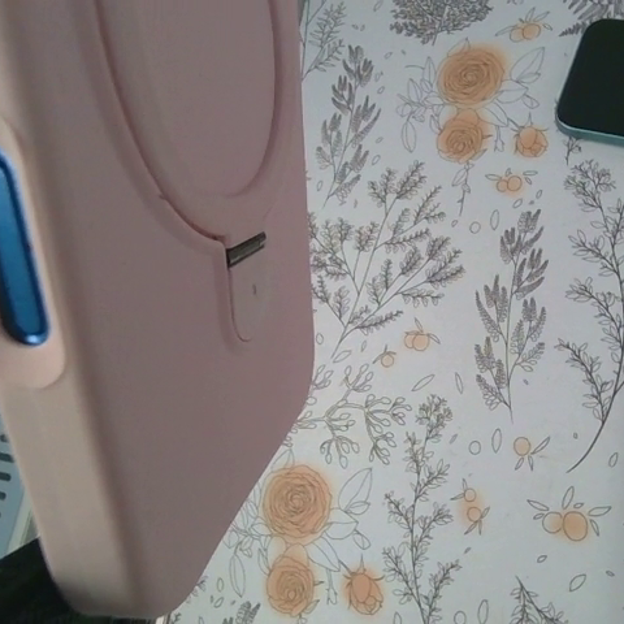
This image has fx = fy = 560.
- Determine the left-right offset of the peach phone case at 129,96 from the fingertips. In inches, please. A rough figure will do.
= left: 1
